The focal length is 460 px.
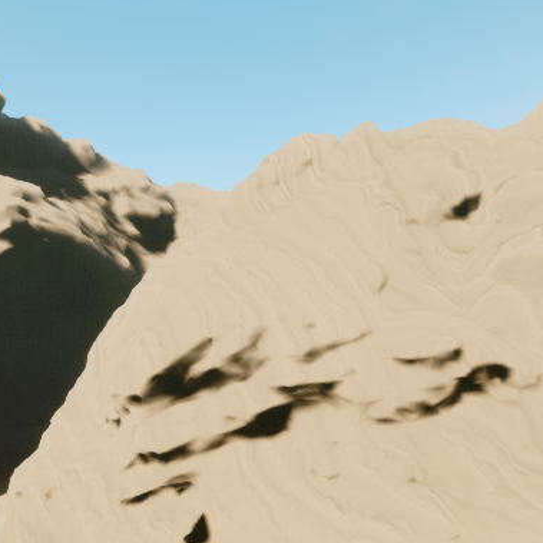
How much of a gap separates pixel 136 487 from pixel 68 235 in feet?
157

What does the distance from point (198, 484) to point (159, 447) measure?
333cm

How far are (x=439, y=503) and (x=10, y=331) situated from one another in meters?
55.6

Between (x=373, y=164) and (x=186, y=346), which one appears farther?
(x=373, y=164)

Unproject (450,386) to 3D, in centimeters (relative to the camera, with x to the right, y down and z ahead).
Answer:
(957, 634, 2574)

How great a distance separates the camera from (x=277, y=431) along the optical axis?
27.4 metres

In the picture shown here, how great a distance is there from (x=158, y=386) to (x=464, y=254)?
21290 millimetres

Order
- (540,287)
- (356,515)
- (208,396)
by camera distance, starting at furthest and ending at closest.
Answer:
(208,396) → (540,287) → (356,515)

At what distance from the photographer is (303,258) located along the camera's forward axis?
104 feet

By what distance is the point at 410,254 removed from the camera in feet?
106

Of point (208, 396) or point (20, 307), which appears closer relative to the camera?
point (208, 396)

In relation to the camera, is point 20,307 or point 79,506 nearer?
point 79,506

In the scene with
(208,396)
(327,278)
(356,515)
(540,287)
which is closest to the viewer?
(356,515)

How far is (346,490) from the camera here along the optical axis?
24.8 m

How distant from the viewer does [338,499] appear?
80.7 ft

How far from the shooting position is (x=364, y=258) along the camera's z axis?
32.0 m

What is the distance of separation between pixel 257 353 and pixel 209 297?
4561 mm

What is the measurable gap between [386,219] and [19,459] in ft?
185

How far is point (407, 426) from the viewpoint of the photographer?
1011 inches

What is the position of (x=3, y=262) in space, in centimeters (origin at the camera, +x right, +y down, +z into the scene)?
(-3548, -105, 5718)

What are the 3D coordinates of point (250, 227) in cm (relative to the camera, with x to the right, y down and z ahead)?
(-186, -333, 3614)

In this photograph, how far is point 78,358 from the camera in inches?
2603

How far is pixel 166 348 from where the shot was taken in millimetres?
27199
